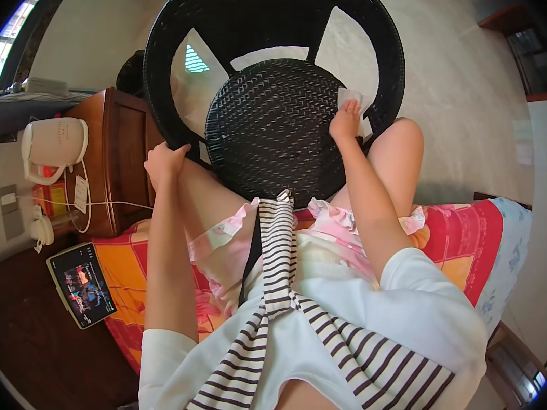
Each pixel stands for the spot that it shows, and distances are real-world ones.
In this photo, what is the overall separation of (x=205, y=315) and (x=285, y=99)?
65.8cm

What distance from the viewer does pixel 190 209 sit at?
1.343ft

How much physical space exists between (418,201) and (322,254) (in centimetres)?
84.2

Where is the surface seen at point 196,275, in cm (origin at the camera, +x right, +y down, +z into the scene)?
(-20.8, 19.1, 52.3)

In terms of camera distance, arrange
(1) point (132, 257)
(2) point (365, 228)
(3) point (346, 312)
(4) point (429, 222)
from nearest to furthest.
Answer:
1. (3) point (346, 312)
2. (2) point (365, 228)
3. (4) point (429, 222)
4. (1) point (132, 257)

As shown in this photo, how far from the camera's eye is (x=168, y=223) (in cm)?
29.9

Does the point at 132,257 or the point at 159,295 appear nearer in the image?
the point at 159,295

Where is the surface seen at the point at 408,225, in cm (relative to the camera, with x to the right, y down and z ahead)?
(27.2, 4.1, 36.2)

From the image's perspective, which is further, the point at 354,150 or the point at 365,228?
the point at 354,150

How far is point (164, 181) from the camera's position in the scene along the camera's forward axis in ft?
1.187

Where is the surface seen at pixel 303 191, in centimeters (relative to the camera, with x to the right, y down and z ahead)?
(7.8, -3.6, 55.2)

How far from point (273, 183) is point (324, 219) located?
17.8cm

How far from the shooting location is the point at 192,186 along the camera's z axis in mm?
435

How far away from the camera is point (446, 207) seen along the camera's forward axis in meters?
0.490

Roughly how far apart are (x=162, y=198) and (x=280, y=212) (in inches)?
9.47

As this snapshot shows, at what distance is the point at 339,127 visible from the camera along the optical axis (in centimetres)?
43.5

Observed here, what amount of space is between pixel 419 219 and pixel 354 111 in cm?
31.4

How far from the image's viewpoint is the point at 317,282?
29.4cm

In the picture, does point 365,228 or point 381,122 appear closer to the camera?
point 365,228

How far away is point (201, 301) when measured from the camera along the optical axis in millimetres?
529

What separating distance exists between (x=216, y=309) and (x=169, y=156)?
41.9cm

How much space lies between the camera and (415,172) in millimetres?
377

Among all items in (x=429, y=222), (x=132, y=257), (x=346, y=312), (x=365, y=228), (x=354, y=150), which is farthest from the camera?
(x=132, y=257)
